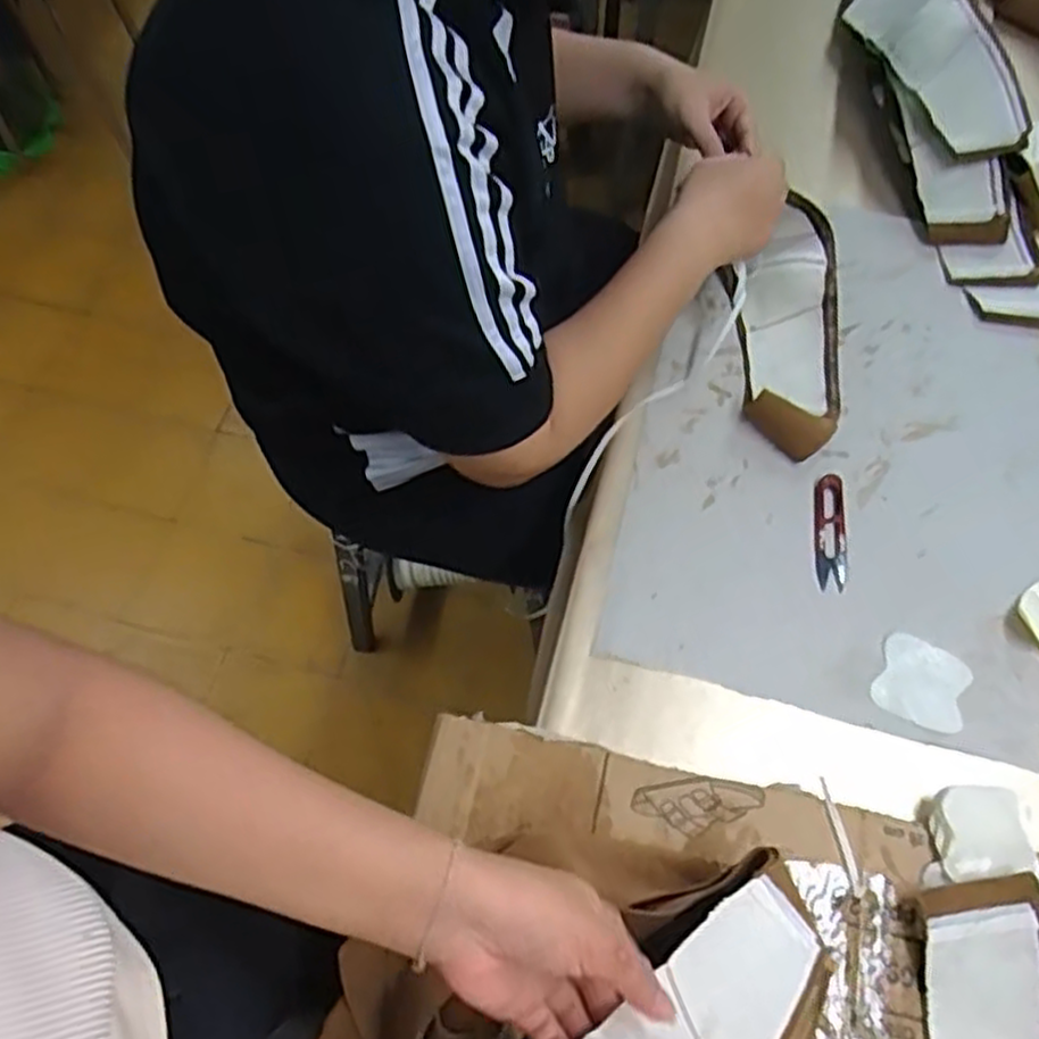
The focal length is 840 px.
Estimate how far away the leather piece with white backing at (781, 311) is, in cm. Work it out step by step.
Edge pixels: (790, 192), (795, 461)
Physical size ≈ 24.1 cm
Apparent size = √((795 - 790)² + (461 - 192)²) = 269 px
Depth = focal length · physical size / apparent size = 840 · 24.1 / 269 = 75.3 cm
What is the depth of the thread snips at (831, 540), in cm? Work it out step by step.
Edge pixels: (828, 474), (827, 591)
Physical size ≈ 9.6 cm
Apparent size = √((828 - 827)² + (591 - 474)²) = 117 px
Depth = focal length · physical size / apparent size = 840 · 9.6 / 117 = 68.9 cm
